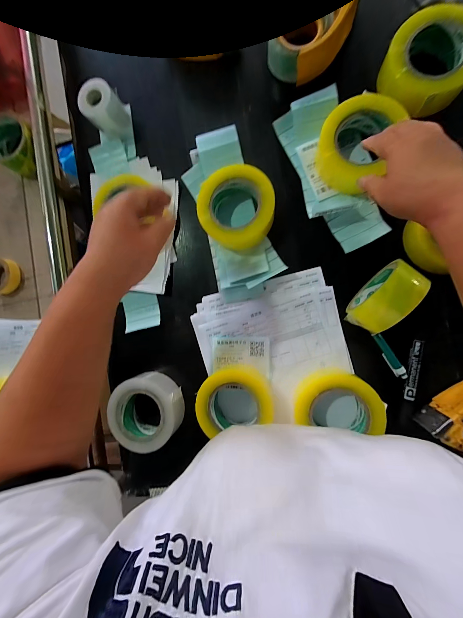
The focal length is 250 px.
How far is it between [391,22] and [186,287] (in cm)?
57.3

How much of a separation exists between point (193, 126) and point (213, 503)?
579mm

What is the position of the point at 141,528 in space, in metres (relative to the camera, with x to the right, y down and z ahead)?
(-0.067, 0.163, 0.185)

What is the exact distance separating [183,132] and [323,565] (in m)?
0.62

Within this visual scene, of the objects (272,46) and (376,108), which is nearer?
(376,108)

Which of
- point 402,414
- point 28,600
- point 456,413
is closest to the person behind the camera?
point 28,600

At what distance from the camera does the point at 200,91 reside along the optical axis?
479 millimetres

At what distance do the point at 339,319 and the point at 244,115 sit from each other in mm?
413

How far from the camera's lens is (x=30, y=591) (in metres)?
0.14

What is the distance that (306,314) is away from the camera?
0.43 m

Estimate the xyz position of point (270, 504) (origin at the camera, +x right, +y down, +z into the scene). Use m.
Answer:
(0.031, 0.155, 0.198)

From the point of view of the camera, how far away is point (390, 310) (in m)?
0.33

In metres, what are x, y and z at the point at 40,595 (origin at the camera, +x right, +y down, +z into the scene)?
(-0.107, 0.160, 0.140)

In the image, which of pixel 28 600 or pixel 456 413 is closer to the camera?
pixel 28 600

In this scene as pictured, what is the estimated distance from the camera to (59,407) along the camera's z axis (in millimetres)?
231

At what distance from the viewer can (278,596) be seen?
14.6 cm

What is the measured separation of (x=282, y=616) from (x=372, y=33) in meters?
0.75

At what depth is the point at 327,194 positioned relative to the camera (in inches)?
17.07

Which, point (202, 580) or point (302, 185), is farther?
point (302, 185)

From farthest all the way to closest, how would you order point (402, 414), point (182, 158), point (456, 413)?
point (182, 158), point (402, 414), point (456, 413)

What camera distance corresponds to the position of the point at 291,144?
1.453ft

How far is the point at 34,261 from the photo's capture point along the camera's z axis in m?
0.51

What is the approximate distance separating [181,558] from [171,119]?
629 millimetres
